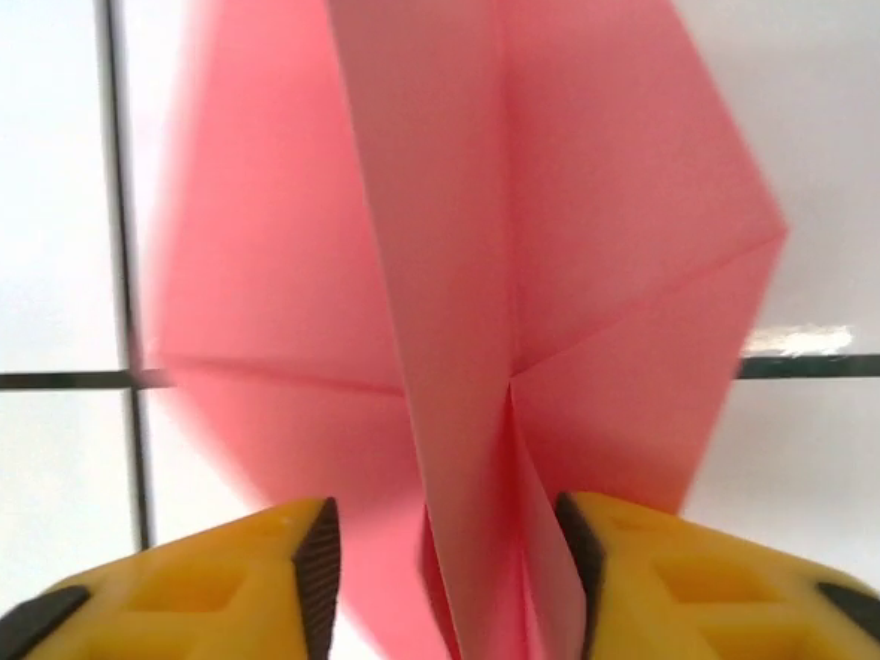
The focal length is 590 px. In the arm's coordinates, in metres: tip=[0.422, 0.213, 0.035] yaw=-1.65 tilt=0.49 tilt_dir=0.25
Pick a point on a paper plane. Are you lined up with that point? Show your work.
Paper plane: pixel (464, 227)
Where the gripper would land: (446, 525)
Gap right in the picture ≈ 0.003 m
Gap up in the picture ≈ 0.047 m
Picture right, in the arm's axes = (cos(yaw), sin(yaw)) = (cos(-1.65), sin(-1.65)) = (-0.079, -0.997)
Picture up, in the arm's axes = (-sin(yaw), cos(yaw)) = (0.997, -0.079)
Move = gap right × picture right + gap up × picture up = 0.003 × (-0.079, -0.997) + 0.047 × (0.997, -0.079) = (0.047, -0.007) m
Target = tip + move = (0.422, 0.213) + (0.047, -0.007) = (0.469, 0.206) m
Length of the move = √(0.047² + (-0.007)²) = 0.048 m
Lined up (within 0.02 m)? 0.048 ≥ 0.02, so no
